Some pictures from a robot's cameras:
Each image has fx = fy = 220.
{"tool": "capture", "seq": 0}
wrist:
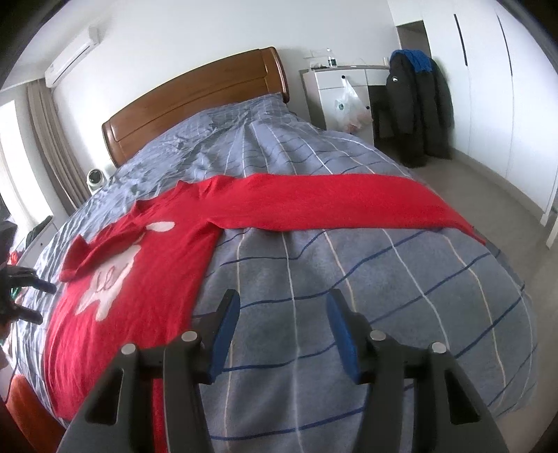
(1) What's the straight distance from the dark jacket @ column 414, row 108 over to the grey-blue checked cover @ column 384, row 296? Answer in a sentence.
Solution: The distance from the dark jacket @ column 414, row 108 to the grey-blue checked cover @ column 384, row 296 is 173 centimeters.
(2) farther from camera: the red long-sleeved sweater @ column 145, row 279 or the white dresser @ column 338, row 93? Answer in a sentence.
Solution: Checking the red long-sleeved sweater @ column 145, row 279 against the white dresser @ column 338, row 93, the farther from the camera turns out to be the white dresser.
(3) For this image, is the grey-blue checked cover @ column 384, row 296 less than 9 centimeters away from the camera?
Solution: No
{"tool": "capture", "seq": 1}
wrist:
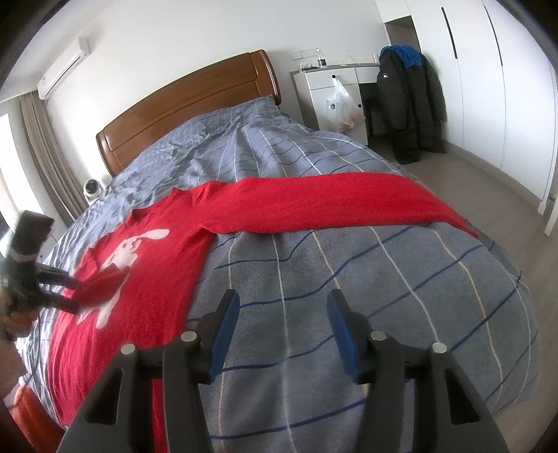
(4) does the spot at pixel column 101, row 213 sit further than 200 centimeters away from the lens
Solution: No
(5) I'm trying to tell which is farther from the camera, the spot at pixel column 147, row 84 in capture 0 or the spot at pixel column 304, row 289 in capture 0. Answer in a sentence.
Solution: Comparing how far the spot at pixel column 147, row 84 in capture 0 and the spot at pixel column 304, row 289 in capture 0 are from the camera, the farther is the spot at pixel column 147, row 84 in capture 0.
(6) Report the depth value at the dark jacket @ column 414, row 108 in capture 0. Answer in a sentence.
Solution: The distance from the camera to the dark jacket @ column 414, row 108 in capture 0 is 117 centimeters.
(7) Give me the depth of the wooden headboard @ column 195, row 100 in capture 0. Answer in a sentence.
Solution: From the lens, the wooden headboard @ column 195, row 100 in capture 0 is about 142 centimeters away.
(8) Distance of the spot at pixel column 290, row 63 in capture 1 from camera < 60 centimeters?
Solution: No
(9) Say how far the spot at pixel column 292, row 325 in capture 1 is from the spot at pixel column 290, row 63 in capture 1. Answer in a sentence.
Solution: The spot at pixel column 290, row 63 in capture 1 lies at a distance from the spot at pixel column 292, row 325 in capture 1 of about 210 centimeters.
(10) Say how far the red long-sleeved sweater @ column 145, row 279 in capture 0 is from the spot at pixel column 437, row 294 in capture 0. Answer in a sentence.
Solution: The real-world distance between the red long-sleeved sweater @ column 145, row 279 in capture 0 and the spot at pixel column 437, row 294 in capture 0 is approximately 29 centimeters.
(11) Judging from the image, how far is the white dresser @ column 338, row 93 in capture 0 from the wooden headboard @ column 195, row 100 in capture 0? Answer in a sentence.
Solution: The vector from the white dresser @ column 338, row 93 in capture 0 to the wooden headboard @ column 195, row 100 in capture 0 has a length of 116 centimeters.
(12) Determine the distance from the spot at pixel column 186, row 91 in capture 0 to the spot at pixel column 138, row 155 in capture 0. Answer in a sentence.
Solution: The segment joining the spot at pixel column 186, row 91 in capture 0 and the spot at pixel column 138, row 155 in capture 0 has a length of 68 centimeters.
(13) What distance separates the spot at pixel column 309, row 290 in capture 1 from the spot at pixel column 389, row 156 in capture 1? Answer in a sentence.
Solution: The segment joining the spot at pixel column 309, row 290 in capture 1 and the spot at pixel column 389, row 156 in capture 1 has a length of 170 centimeters.
